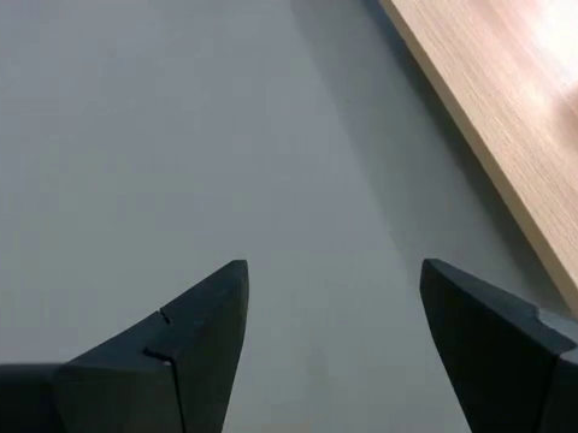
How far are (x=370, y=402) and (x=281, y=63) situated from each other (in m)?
0.251

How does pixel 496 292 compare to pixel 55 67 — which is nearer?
pixel 496 292

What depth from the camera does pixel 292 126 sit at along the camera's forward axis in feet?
0.922

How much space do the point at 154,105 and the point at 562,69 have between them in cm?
28.0

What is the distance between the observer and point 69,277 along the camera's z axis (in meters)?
0.231

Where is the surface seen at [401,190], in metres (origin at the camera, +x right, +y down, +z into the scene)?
(0.075, -0.017, 0.254)

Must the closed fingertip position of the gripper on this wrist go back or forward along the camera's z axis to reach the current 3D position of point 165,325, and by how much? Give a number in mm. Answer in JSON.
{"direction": "back", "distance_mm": 40}

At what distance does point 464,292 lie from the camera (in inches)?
3.31

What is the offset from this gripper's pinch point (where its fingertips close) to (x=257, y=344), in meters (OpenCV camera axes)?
(-0.033, 0.051, 0.102)

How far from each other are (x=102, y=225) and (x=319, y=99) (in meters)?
0.174

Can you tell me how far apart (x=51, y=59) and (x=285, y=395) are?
31.0cm

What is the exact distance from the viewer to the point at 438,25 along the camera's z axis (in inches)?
10.34

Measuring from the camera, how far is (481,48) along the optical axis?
25.1cm

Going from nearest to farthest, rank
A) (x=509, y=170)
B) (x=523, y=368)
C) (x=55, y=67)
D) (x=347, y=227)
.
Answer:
1. (x=523, y=368)
2. (x=509, y=170)
3. (x=347, y=227)
4. (x=55, y=67)

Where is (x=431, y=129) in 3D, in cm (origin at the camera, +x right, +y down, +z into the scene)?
(10.4, -6.3, 27.7)

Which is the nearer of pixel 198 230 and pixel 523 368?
pixel 523 368

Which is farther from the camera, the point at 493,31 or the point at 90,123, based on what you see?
the point at 90,123

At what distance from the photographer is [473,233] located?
238 millimetres

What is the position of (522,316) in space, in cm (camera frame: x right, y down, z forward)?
(4.3, 1.9, 7.0)

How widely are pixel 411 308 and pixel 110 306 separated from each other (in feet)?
0.555

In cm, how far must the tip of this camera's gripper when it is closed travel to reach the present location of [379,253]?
13.2

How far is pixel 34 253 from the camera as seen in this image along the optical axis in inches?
9.38

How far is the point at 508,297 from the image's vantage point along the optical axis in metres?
0.079

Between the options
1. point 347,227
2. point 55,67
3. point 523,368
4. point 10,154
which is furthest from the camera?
point 55,67

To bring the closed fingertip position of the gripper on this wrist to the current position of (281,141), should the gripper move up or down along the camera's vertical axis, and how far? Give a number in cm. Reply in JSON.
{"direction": "up", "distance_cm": 7.1}

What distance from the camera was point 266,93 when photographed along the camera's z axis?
296 mm
